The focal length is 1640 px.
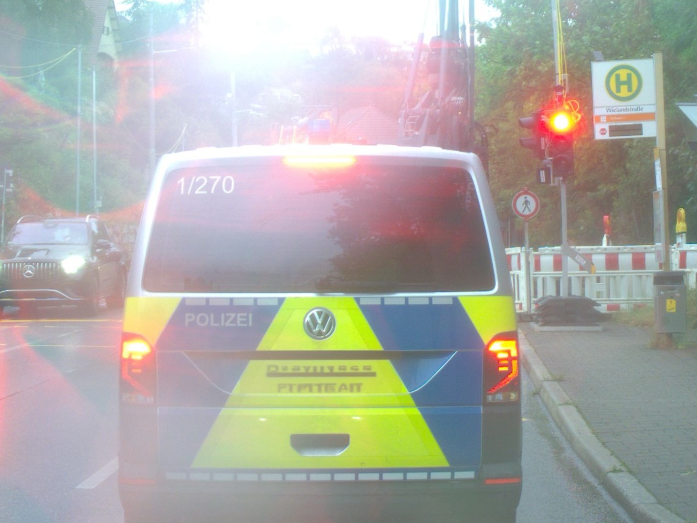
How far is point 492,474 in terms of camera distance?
6996 millimetres

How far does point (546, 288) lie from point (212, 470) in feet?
57.8

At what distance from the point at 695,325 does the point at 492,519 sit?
12303 millimetres

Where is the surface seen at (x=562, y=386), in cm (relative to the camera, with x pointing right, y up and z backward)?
(199, -115, -1529)

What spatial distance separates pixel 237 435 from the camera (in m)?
7.01

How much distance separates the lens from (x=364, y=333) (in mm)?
7003

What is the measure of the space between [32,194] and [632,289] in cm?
2339

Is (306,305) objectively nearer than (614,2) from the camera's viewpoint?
Yes

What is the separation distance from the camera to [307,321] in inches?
275

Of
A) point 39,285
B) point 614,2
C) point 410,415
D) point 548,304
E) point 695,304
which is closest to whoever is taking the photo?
point 410,415

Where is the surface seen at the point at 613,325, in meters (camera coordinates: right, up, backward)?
(3.62, -0.87, -22.43)

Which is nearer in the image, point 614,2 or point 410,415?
point 410,415

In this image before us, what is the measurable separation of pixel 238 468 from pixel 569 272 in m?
17.7

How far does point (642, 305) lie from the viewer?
24.0 metres

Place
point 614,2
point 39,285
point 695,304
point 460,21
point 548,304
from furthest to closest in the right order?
1. point 460,21
2. point 614,2
3. point 39,285
4. point 548,304
5. point 695,304

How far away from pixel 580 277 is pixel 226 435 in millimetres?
16090

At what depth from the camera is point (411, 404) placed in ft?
23.0

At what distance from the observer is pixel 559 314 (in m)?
22.4

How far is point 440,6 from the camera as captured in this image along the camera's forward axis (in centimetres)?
5742

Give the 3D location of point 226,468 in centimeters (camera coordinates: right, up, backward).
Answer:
(-52, -88, -697)

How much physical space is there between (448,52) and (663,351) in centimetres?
3989

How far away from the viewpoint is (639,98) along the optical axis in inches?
753

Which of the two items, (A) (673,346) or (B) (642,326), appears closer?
(A) (673,346)
